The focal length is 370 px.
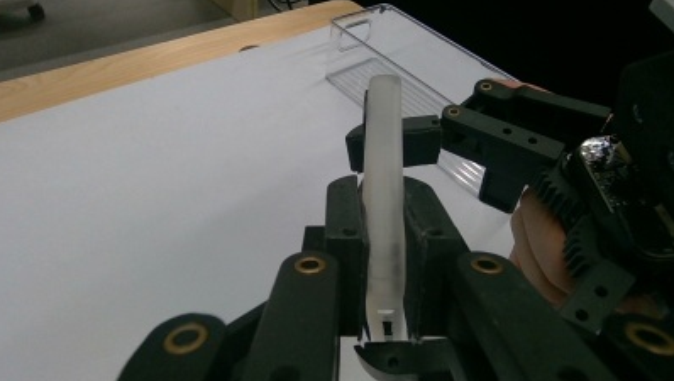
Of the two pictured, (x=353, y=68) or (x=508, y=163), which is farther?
(x=353, y=68)

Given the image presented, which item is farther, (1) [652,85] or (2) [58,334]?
(2) [58,334]

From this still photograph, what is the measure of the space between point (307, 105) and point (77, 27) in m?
1.63

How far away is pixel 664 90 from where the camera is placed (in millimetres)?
119

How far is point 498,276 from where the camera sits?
66 millimetres

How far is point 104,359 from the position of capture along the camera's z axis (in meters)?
0.23

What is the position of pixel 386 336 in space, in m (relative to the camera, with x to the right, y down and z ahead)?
(0.012, 0.036, 0.091)

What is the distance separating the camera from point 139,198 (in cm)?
30.3

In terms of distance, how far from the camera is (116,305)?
247mm

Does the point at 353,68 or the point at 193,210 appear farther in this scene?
the point at 353,68

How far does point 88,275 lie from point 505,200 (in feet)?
0.90

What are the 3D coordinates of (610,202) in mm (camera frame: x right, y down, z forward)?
(93, 4, 124)

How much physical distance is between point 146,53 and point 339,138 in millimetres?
285

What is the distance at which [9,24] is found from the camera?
1.46m

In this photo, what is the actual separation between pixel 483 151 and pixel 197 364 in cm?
13.9

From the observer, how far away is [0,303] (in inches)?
9.32

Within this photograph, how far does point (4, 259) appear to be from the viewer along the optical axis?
25.5 cm

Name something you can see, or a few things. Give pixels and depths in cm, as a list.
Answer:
- tray (403, 51): 52.0 cm
- case (385, 153): 10.6 cm
